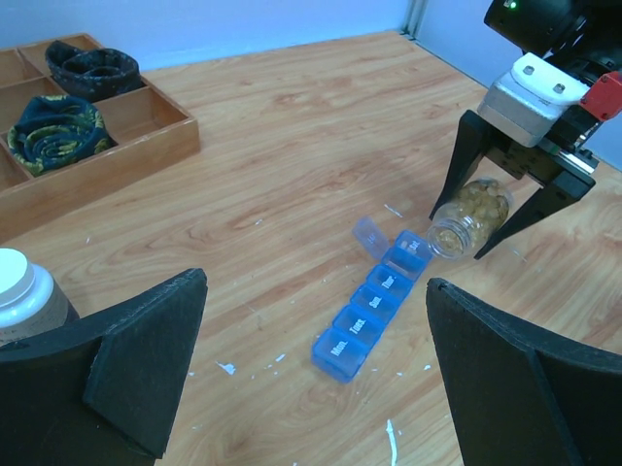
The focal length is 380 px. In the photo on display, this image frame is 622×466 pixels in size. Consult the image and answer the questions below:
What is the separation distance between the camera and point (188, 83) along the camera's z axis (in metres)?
0.567

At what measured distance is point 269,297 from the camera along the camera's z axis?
0.347 metres

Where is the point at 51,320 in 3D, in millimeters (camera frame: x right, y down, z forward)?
(-186, 59, 263)

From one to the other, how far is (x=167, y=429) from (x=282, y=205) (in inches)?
12.77

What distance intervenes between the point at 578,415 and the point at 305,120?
0.520 m

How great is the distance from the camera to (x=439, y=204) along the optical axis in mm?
351

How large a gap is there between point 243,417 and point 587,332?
1.094 ft

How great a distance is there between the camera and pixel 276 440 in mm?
272

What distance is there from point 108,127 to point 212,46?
0.915 ft

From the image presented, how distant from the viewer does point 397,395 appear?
304 millimetres

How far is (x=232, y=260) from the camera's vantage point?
369 mm

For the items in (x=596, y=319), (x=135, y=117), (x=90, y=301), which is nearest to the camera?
(x=90, y=301)

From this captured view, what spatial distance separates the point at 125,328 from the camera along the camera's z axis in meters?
0.089

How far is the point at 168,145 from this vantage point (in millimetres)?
423

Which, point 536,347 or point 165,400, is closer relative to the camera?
point 536,347

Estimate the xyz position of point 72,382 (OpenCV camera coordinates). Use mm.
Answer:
(-46, 27, 70)

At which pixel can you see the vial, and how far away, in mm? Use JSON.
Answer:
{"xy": [469, 216], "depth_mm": 320}

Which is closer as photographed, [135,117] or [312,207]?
[312,207]
